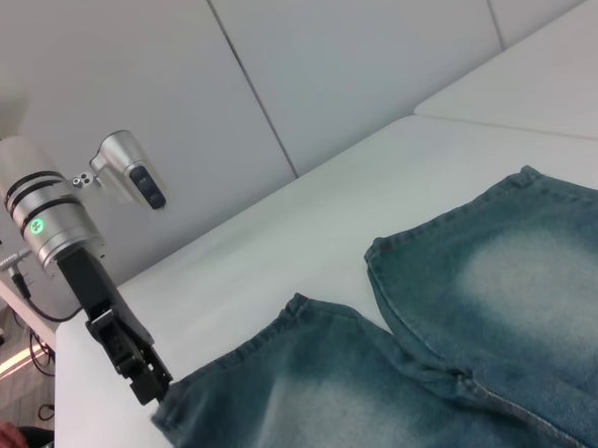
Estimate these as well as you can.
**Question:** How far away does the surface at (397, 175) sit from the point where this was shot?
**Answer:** around 746 mm

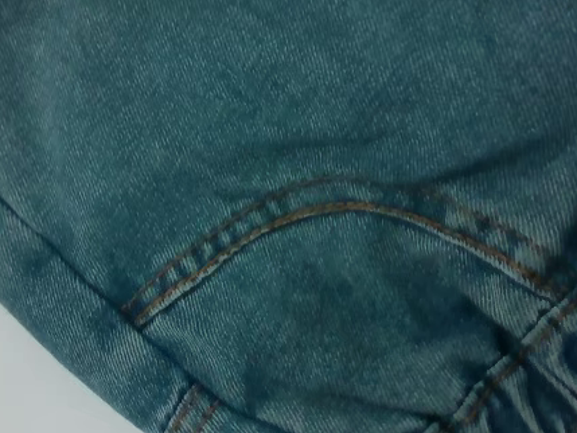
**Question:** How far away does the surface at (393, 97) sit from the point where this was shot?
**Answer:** around 224 mm

